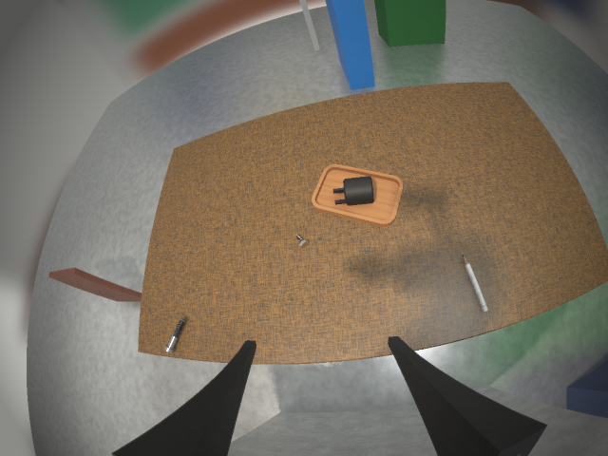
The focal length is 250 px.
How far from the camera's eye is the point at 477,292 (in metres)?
0.300

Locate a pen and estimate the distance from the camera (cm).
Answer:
(475, 285), 30.4 cm

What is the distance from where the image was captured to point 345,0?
1.151m

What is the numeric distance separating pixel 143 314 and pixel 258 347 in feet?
0.915

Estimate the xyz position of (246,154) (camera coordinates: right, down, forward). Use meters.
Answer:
(-0.129, -0.166, 0.545)

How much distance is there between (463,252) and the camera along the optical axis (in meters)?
0.337

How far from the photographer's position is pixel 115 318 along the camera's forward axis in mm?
1518

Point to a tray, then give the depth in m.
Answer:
(361, 213), 0.407 m

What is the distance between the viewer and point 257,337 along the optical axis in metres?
0.367

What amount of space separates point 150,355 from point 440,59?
11.159 feet

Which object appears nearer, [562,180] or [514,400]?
[562,180]

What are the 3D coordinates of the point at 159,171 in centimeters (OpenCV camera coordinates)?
(-135.9, -53.0, 207.9)

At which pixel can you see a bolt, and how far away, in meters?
[302, 241], 0.401 meters

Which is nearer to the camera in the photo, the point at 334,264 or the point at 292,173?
the point at 334,264

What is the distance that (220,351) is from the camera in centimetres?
37.1

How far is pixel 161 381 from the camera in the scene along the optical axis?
48.09 inches

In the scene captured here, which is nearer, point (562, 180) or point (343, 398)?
point (562, 180)

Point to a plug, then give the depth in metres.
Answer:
(356, 191), 0.380 metres

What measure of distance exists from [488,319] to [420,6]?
2.723 m

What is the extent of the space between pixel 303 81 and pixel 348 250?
217.4 cm

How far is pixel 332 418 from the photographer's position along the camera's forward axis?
867 millimetres
